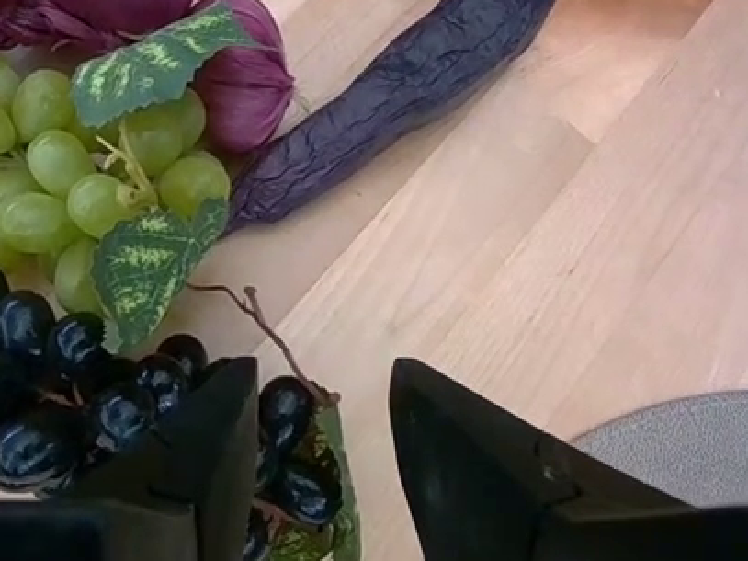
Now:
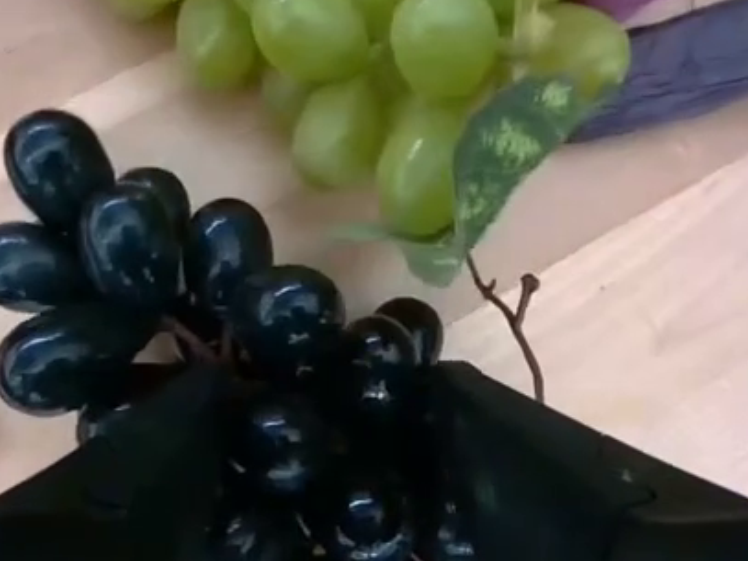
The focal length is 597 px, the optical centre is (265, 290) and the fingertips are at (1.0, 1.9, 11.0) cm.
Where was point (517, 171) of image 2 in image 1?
[160, 269]
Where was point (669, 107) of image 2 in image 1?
[317, 180]
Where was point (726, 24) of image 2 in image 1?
[326, 121]
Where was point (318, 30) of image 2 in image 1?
[36, 222]
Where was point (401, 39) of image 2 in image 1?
[74, 215]
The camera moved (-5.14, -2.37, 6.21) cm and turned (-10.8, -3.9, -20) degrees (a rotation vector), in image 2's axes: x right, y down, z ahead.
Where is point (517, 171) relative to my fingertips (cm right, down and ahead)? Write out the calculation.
In image 1: (160, 269)
Lens distortion: small
Corrected for the turn = (160, 269) rotated by (10.8, 3.9, 20) degrees = (232, 128)
Shift in x = 232 - 517 = -285 px
Pixels from centre = 232 - 265 = -33 px
Depth = (focal length * move right - pixels from centre * move ahead) / shift = (597 * (-5.14) - (-33) * 6.21) / (-285) = (-3068.58 - (-204.93)) / (-285) = -2863.65 / (-285) = 10.0 cm
Right of the camera = (x - centre x) * depth / focal length = (517 - 265) * 10.0 / 597 = 4.2 cm
Down from the camera = (y - centre y) * depth / focal length = (171 - 290) * 10.0 / 597 = -2.0 cm
From the fingertips = (right, down, depth) - fingertips = (4.2, -2.0, 10.0) - (1.0, 1.9, 11.0) = (3.2, -3.9, -1.0) cm
Would closing now pinch that exact spot? no
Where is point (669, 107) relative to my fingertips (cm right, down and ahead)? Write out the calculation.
In image 1: (317, 180)
Lens distortion: small
Corrected for the turn = (317, 180) rotated by (10.8, 3.9, 20) degrees = (418, 92)
Shift in x = 418 - 669 = -251 px
Pixels from centre = 418 - 265 = 153 px
Depth = (focal length * move right - pixels from centre * move ahead) / shift = (597 * (-5.14) - 153 * 6.21) / (-251) = (-3068.58 - 950.13) / (-251) = -4018.71 / (-251) = 16.0 cm
Right of the camera ~ 11.0 cm
Down from the camera ~ -5.0 cm
From the fingertips = (right, down, depth) - fingertips = (11.0, -5.0, 16.0) - (1.0, 1.9, 11.0) = (10.0, -6.9, 5.0) cm
Would closing now pinch that exact spot? no
